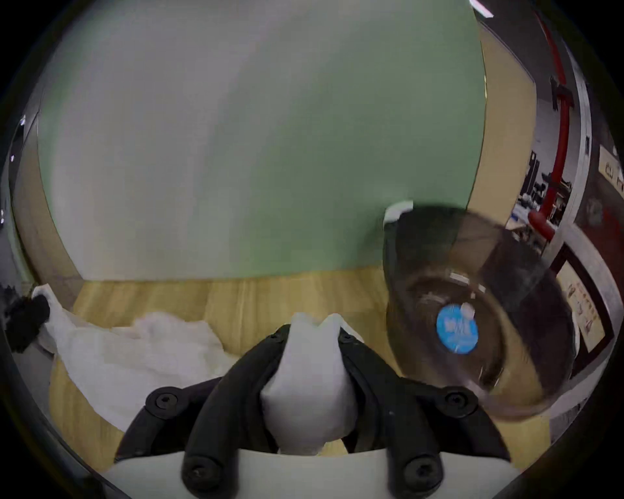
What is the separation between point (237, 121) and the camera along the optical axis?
186 mm

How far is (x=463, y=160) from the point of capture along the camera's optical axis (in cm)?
23.4

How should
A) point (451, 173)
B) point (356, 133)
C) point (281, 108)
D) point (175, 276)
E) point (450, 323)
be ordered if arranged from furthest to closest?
point (175, 276), point (450, 323), point (451, 173), point (356, 133), point (281, 108)

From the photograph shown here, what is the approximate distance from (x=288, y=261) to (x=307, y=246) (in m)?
0.05

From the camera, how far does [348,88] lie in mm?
172

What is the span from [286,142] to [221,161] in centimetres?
9.2

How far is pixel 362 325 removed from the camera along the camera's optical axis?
0.31 metres

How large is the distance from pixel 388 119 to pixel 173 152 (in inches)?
12.10

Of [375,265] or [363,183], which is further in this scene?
[375,265]

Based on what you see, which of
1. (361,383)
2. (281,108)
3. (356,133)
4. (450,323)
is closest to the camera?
(361,383)

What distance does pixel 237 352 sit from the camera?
0.888 feet

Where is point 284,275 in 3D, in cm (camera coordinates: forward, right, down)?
(36.3, -5.5, 5.2)

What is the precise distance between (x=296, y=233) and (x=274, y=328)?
17.5cm

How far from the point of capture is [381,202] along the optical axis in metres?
0.28

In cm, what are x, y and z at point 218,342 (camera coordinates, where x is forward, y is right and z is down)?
(27.7, -16.8, 16.6)

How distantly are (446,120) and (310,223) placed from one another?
290 millimetres

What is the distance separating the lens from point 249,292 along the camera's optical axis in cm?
37.1

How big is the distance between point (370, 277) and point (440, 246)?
0.546 ft

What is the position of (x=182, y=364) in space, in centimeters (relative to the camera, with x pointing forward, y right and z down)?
(22.7, -22.6, 20.0)

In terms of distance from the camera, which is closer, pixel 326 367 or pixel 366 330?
pixel 326 367

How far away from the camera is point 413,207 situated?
29.1cm

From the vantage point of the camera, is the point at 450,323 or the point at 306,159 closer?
the point at 306,159

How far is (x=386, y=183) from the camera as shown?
10.26 inches
